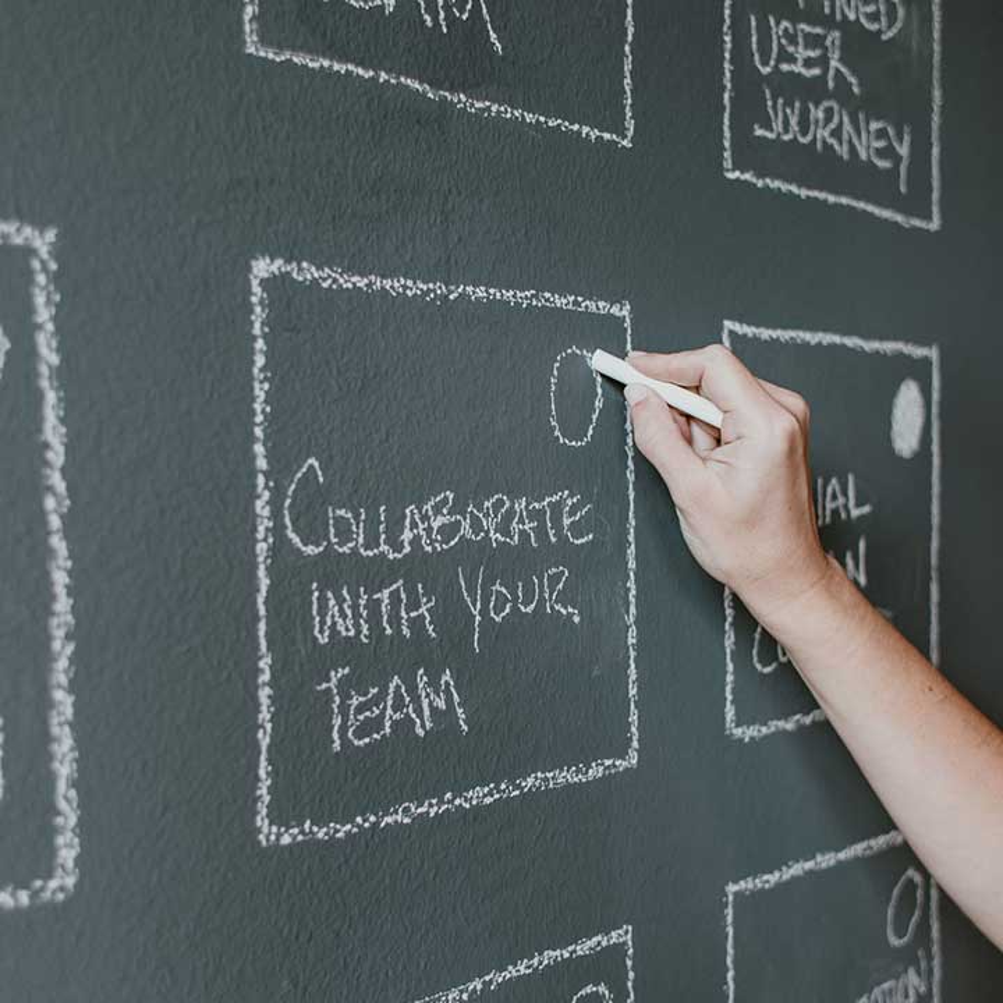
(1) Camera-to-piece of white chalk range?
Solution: 81.1 centimetres
